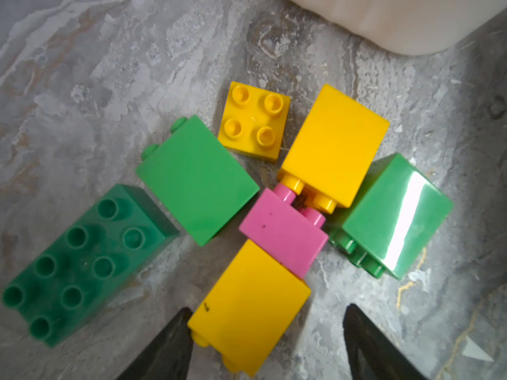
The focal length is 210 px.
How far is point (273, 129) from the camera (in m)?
0.108
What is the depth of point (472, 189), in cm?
12.3
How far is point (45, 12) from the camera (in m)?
0.114
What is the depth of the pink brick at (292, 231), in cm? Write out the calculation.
True size: about 3.1 cm
Edge pixels: (255, 203), (318, 252)
Size in pixels = sqrt((318 - 255)^2 + (252 - 203)^2) = 80 px
Depth = focal length * true size / size in pixels = 210 * 3.1 / 80 = 8.1 cm
